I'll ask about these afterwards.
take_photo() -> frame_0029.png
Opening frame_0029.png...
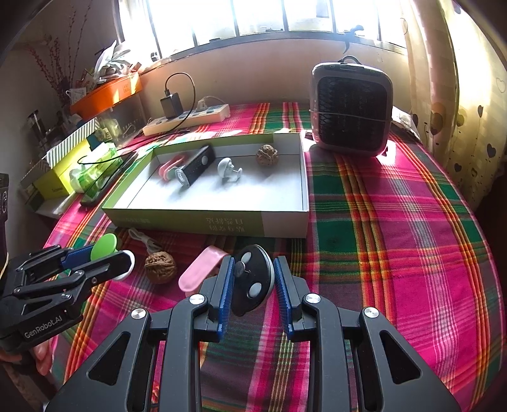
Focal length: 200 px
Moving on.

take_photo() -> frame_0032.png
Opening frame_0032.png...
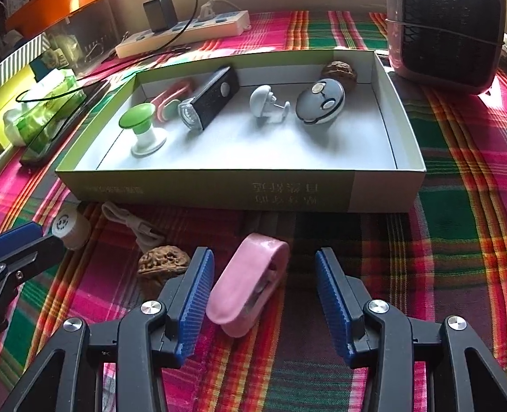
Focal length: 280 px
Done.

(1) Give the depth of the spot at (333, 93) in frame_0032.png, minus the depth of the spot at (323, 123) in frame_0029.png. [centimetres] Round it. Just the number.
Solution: -5
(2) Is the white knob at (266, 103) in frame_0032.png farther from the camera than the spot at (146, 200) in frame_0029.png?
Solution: No.
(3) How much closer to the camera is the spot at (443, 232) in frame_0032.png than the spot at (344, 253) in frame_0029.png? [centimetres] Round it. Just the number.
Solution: 3
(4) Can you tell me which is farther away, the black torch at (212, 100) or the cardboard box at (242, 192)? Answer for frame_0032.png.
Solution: black torch
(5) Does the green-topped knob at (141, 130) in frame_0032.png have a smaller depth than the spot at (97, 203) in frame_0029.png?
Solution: Yes.
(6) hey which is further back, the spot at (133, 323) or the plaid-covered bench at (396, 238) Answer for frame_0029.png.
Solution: plaid-covered bench at (396, 238)
